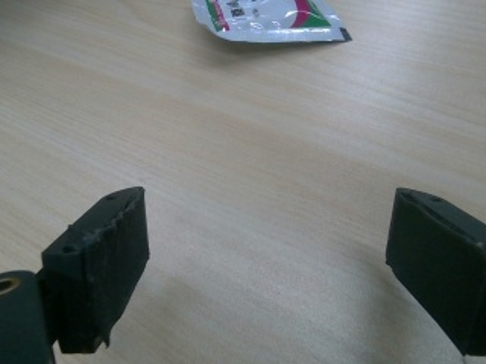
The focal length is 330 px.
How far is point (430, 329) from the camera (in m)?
0.099
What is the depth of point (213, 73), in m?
0.173
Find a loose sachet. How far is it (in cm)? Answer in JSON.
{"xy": [265, 17], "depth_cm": 18.1}
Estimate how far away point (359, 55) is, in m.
0.173
